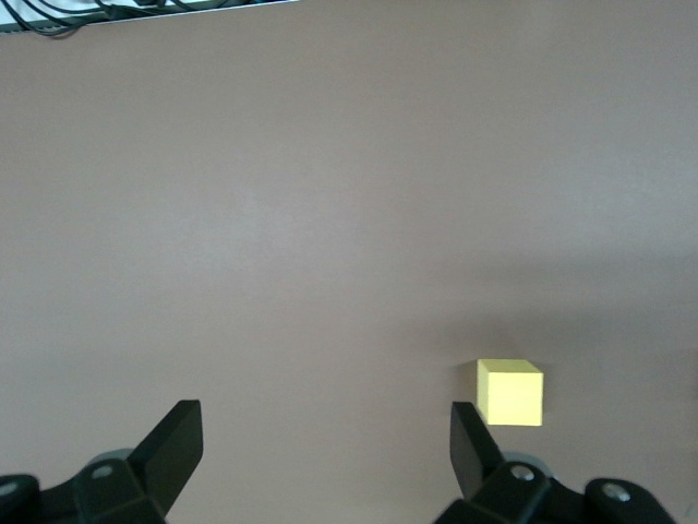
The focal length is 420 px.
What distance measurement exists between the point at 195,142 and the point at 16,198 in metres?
0.28

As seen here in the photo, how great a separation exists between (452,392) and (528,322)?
0.439 ft

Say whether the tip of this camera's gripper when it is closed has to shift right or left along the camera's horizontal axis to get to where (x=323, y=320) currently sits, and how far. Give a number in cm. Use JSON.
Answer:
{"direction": "left", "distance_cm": 2.8}

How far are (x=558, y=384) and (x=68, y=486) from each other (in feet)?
1.83

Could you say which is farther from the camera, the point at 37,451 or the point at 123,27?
the point at 37,451

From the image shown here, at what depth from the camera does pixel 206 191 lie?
57.1 centimetres

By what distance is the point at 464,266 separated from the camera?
0.55 meters

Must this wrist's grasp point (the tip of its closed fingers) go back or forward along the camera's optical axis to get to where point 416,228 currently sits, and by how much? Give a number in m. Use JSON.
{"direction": "forward", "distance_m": 0.384}

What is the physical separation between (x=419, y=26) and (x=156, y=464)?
0.57 meters

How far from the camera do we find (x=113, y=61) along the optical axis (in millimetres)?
574

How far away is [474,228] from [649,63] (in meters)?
0.29

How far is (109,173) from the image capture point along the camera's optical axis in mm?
582

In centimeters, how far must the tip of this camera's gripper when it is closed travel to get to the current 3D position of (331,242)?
40.6

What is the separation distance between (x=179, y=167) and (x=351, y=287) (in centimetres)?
28.5

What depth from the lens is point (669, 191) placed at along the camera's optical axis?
520 mm

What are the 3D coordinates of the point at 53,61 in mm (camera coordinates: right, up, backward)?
(-414, 284, -581)

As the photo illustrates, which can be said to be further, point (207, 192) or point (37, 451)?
point (37, 451)

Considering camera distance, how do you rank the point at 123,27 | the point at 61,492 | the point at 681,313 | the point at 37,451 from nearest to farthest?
1. the point at 61,492
2. the point at 681,313
3. the point at 123,27
4. the point at 37,451

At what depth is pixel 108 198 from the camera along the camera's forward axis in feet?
1.91

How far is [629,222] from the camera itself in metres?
0.53

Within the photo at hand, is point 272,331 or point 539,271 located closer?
point 539,271

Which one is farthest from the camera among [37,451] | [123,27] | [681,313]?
[37,451]

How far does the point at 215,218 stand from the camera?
571 millimetres

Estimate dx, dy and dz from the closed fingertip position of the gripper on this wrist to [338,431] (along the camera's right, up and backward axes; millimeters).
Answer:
(-8, -161, -406)

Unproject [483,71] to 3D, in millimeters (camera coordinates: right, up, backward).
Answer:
(166, 247, -532)

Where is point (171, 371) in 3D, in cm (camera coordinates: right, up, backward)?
(-25.2, -14.7, -58.8)

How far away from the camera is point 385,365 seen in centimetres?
56.0
